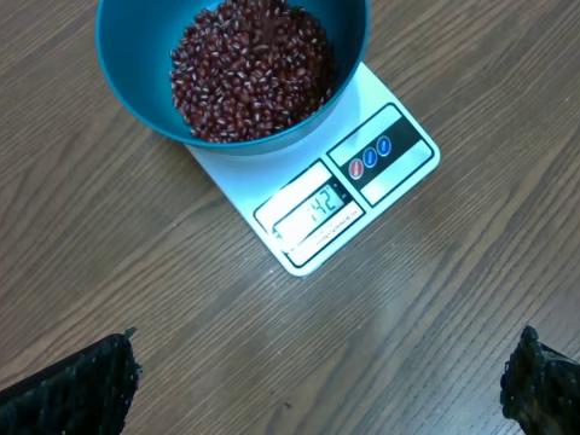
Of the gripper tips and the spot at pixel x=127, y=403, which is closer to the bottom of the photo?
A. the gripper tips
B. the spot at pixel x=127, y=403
B.
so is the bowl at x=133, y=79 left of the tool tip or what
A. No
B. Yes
B.
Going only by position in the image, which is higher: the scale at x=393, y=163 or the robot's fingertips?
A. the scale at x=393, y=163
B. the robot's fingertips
A.
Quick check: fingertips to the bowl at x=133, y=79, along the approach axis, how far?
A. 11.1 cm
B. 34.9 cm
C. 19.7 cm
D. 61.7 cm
C.
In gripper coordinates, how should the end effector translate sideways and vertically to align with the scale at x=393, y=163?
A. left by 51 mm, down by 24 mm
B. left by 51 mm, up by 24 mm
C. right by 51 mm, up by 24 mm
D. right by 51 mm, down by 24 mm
D.
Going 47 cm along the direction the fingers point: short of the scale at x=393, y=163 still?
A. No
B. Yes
A.
